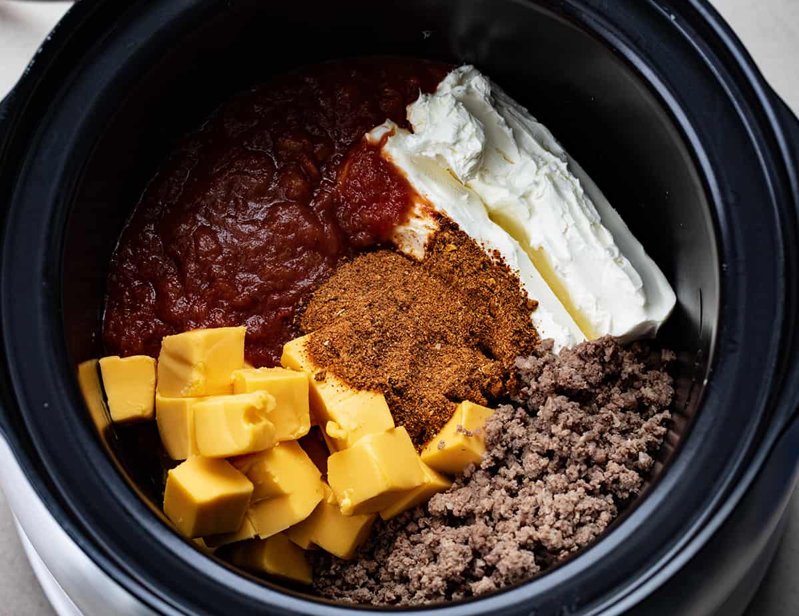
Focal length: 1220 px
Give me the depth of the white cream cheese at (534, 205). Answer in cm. 45.2 cm
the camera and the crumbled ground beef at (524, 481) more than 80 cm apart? no
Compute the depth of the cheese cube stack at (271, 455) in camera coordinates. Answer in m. 0.405 m
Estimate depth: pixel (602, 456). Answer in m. 0.411 m
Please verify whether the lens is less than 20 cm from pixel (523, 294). no
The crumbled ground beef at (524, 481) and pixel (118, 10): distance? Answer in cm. 20.7 cm
